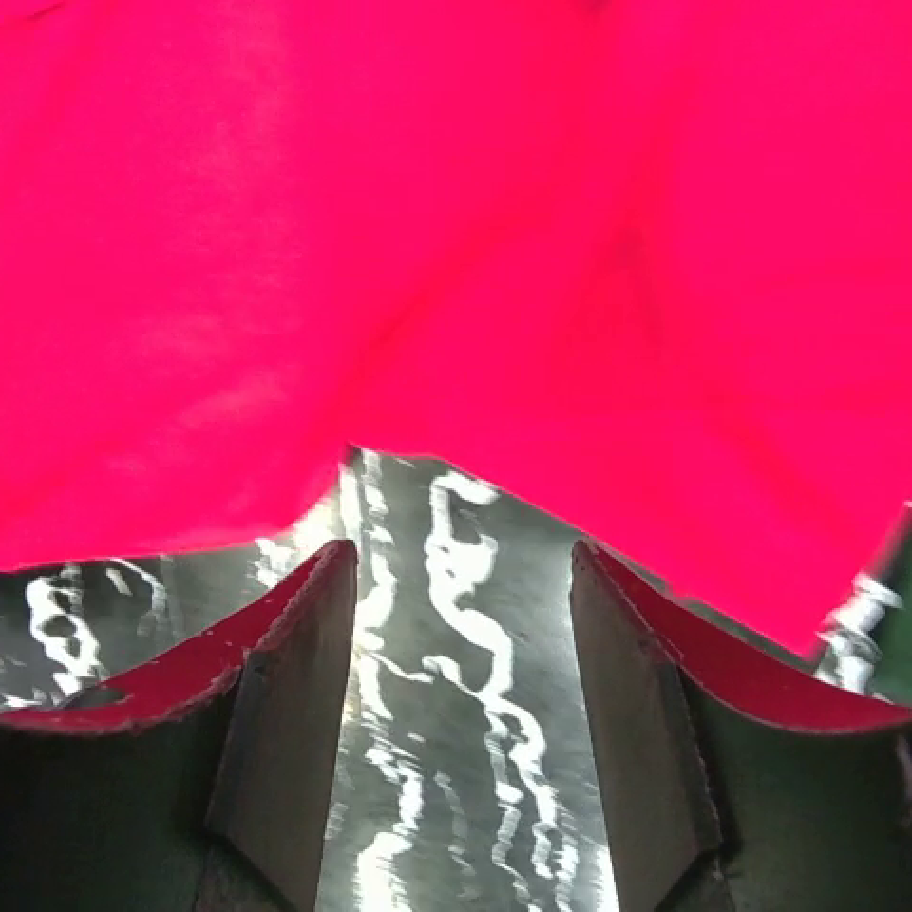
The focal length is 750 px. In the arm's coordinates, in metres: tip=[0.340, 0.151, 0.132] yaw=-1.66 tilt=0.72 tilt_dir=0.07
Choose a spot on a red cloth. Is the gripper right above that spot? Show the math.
Red cloth: pixel (681, 266)
Spot straight below the gripper: (508, 470)
Error right in the image ≈ 0.055 m
Error up in the image ≈ 0.066 m
Image right, in the arm's axes = (cos(yaw), sin(yaw)) = (cos(-1.66), sin(-1.66)) = (-0.089, -0.996)
Image up, in the arm's axes = (-sin(yaw), cos(yaw)) = (0.996, -0.089)
Move = error right × image right + error up × image up = 0.055 × (-0.089, -0.996) + 0.066 × (0.996, -0.089) = (0.061, -0.061) m
Target = tip + move = (0.340, 0.151) + (0.061, -0.061) = (0.401, 0.090) m
Length of the move = √(0.061² + (-0.061)²) = 0.086 m
Lined up (within 0.02 m)? 0.086 ≥ 0.02, so no
